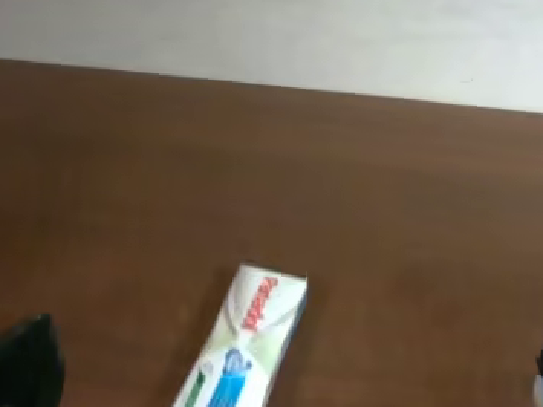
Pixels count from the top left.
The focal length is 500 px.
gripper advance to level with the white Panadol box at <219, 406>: 4.5 in
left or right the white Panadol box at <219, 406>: left
